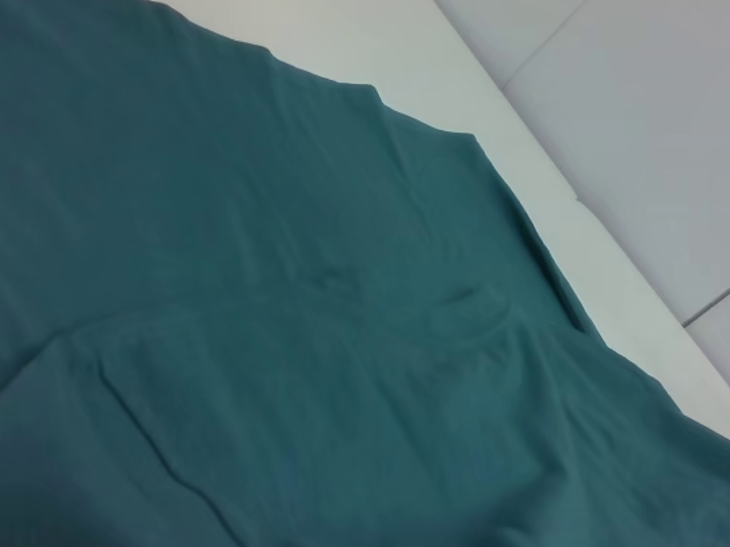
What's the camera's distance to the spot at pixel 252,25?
Depth: 57.2 centimetres.

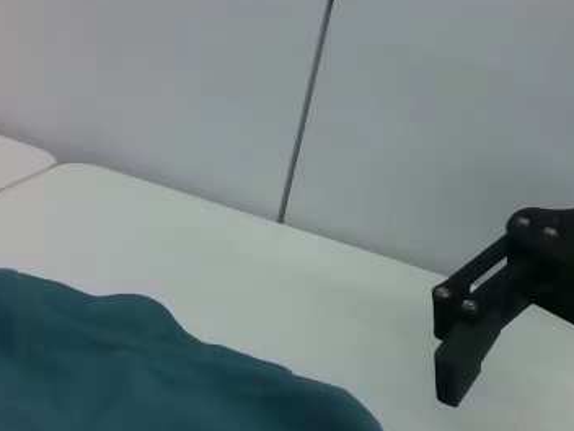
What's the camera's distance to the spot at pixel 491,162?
Depth: 74.9 centimetres.

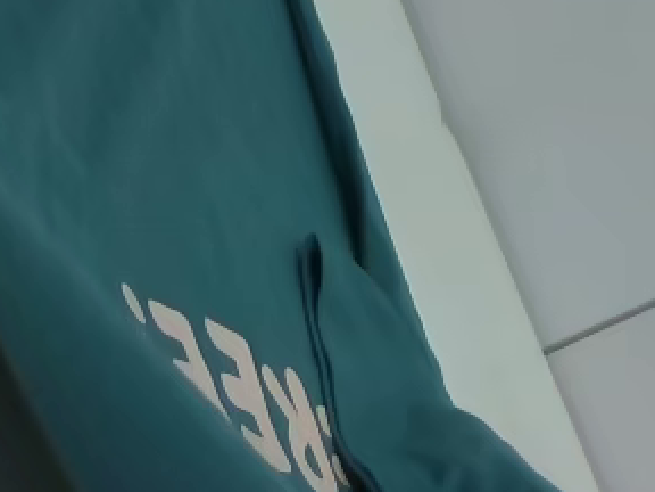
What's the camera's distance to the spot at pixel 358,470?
Depth: 52.0 centimetres.

